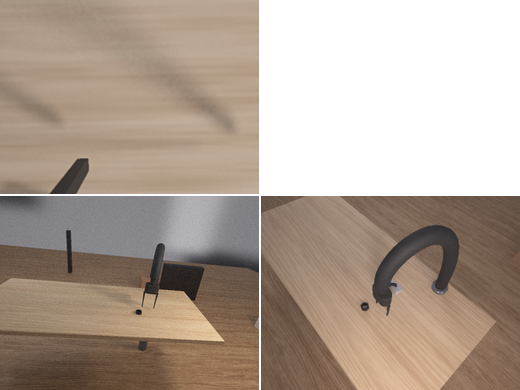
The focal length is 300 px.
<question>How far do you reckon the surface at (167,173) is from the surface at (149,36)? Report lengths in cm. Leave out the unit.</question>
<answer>7.2</answer>
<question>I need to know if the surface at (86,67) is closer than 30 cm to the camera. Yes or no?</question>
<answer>Yes.</answer>
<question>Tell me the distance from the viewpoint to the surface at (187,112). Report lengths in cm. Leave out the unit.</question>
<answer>14.4</answer>
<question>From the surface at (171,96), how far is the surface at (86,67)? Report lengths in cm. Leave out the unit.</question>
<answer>4.3</answer>
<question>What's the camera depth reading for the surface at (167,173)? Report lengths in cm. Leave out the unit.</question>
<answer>15.6</answer>
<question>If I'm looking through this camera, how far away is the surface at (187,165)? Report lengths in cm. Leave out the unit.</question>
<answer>15.2</answer>
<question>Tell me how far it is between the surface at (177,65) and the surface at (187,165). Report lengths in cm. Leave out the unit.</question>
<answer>5.3</answer>
